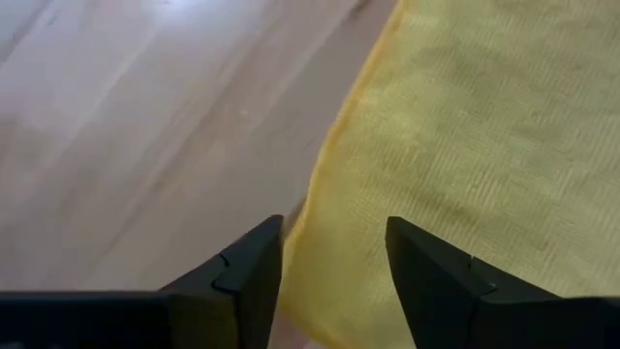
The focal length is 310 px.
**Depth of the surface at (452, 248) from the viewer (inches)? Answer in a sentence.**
In camera coordinates, the surface at (452, 248) has a depth of 3 inches.

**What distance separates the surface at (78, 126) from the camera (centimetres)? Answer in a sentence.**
The surface at (78, 126) sits 18 centimetres from the camera.

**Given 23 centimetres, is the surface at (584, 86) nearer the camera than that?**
Yep.

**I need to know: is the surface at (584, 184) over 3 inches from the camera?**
Yep.

